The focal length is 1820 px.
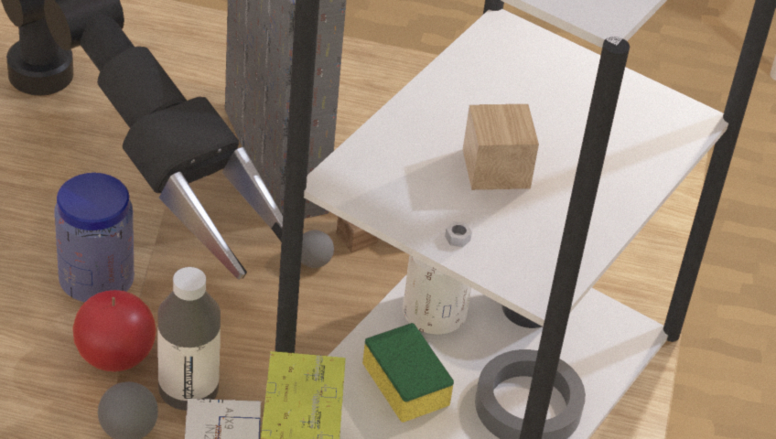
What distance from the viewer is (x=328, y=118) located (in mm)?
1874

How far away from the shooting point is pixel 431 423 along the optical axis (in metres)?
1.769

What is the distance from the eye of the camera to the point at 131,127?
70.10 inches

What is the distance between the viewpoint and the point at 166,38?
2.165 m

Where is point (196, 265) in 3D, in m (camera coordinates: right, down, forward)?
(-0.200, 0.048, 1.904)

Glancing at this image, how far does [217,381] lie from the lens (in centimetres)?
176.9

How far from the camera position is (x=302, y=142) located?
1519 mm

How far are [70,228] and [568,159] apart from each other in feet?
1.652

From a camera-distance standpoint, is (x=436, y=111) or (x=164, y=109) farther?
(x=164, y=109)

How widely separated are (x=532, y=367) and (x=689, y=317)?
1086mm

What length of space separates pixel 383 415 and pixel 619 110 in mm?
375

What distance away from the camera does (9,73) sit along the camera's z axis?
2.070 metres

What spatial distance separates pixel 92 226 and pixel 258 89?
0.837ft

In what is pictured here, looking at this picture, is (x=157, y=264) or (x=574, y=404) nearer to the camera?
(x=574, y=404)

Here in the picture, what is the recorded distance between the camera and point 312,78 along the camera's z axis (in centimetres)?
147.5

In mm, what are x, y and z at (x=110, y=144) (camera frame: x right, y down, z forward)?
(-308, -83, 2026)

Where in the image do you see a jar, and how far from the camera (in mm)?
(94, 235), 1783 mm

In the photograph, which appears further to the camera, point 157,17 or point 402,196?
point 157,17
